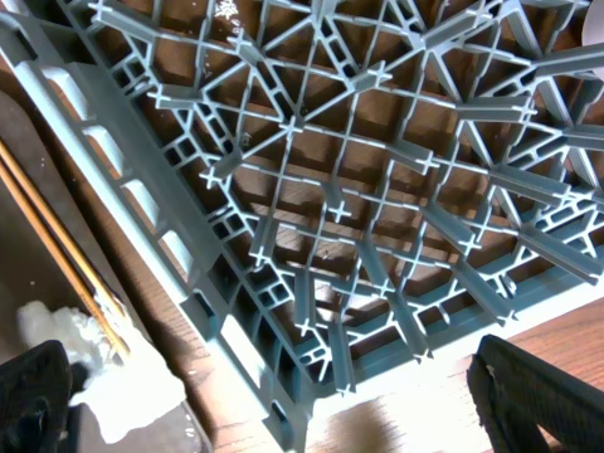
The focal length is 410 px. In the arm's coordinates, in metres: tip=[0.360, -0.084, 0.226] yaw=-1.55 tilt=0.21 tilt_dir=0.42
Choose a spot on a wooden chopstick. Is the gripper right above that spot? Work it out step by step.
Wooden chopstick: at (16, 170)
Where the gripper would land: (289, 199)
Offset right in the image ~ -0.223 m
Offset up in the image ~ 0.022 m
Image right, in the arm's axes = (cos(yaw), sin(yaw)) = (cos(-1.55), sin(-1.55)) = (0.021, -1.000)
Image up, in the arm's axes = (-sin(yaw), cos(yaw)) = (1.000, 0.021)
Move = offset right * image right + offset up * image up = -0.223 * (0.021, -1.000) + 0.022 * (1.000, 0.021) = (0.017, 0.223) m
New position = tip + move = (0.360, -0.084) + (0.017, 0.223) = (0.377, 0.139) m
Length of the move = sqrt(0.017**2 + 0.223**2) = 0.224 m
Lined up (within 0.02 m)? 0.224 >= 0.02, so no
